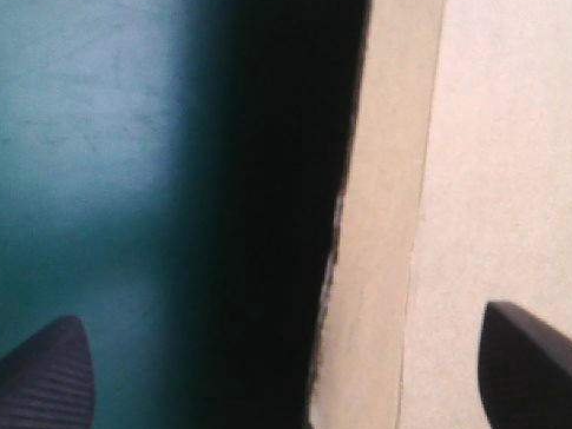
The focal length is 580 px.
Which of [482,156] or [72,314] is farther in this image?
[482,156]

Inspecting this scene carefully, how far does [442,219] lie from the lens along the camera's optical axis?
22.6 cm

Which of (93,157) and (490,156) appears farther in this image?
(490,156)

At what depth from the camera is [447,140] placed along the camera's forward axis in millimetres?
221

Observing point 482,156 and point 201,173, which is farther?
point 482,156

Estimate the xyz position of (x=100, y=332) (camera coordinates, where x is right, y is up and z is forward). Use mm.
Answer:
(-53, -34, 168)

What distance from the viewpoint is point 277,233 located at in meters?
0.191

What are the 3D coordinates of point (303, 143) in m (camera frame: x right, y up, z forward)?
(0.006, 0.023, 0.190)

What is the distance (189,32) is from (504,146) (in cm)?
13.7

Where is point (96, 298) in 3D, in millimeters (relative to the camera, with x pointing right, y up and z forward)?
(-54, -24, 166)

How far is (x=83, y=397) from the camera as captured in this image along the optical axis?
0.375 ft

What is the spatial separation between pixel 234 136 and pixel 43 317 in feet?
0.245

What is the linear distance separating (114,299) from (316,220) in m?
0.070

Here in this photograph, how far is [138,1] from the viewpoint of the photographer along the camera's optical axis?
15.8 centimetres

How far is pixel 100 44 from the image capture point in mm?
155

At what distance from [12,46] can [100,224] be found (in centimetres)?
5.1

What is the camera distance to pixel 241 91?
0.177 m

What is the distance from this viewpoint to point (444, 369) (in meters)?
0.240

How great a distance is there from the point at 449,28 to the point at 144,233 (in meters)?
0.131

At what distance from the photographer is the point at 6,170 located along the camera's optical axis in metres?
0.149

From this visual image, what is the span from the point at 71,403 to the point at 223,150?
0.090 meters
